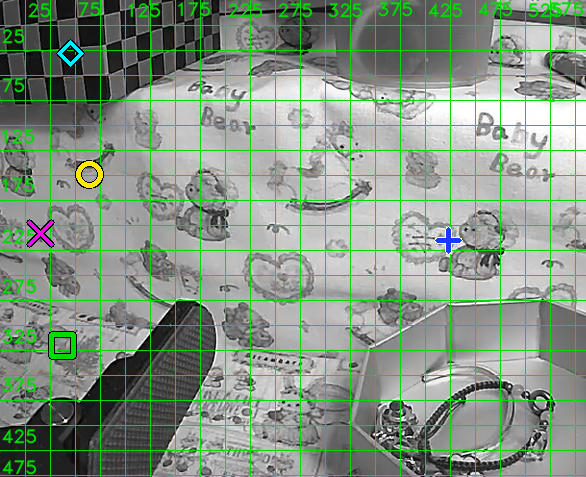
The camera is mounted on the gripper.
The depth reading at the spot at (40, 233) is 29.0 cm.
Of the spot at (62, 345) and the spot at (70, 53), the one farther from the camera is the spot at (62, 345).
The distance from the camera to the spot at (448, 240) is 22.1 cm.
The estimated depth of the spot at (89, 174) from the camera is 25.9 cm.
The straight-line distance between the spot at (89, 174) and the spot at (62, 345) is 10.4 cm.
